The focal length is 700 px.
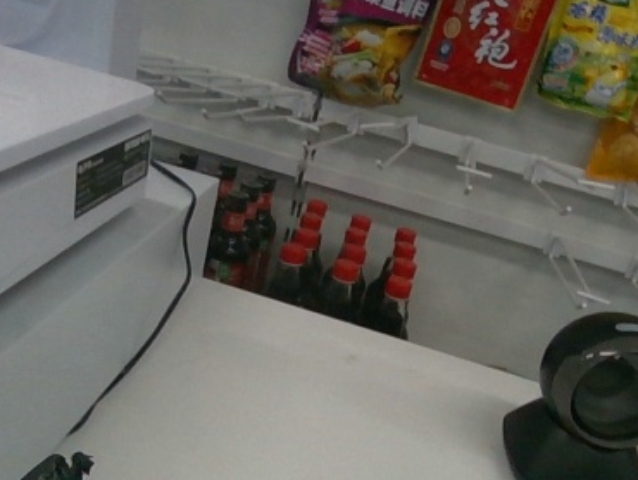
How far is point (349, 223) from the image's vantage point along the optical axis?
1.218 m

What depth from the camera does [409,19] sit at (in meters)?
1.052

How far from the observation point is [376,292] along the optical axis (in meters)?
0.993

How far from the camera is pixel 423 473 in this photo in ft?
1.639

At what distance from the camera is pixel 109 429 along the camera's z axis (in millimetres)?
462

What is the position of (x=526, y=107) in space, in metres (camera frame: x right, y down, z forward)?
(0.319, -0.201, 1.103)

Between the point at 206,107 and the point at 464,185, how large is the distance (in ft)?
1.508

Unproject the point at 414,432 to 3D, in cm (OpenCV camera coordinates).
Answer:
(7.7, 15.5, 54.8)

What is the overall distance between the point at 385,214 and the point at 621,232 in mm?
381

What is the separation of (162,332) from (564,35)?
73.9 centimetres

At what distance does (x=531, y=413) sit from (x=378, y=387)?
5.20 inches

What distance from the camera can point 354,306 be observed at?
3.183 ft

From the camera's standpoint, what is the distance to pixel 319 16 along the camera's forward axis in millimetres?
1086

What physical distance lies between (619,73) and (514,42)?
153 mm

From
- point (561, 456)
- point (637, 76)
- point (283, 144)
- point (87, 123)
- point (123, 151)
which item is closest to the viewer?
point (87, 123)

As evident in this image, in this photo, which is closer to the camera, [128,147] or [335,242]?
[128,147]

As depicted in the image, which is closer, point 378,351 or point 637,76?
point 378,351

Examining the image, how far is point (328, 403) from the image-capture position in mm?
560

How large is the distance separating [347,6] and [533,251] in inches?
19.55

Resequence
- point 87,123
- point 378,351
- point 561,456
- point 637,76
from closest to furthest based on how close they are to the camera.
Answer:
point 87,123 < point 561,456 < point 378,351 < point 637,76

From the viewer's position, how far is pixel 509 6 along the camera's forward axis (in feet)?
3.371

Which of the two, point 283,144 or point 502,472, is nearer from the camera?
point 502,472

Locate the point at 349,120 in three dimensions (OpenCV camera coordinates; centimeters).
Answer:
(4.8, -19.2, 115.2)
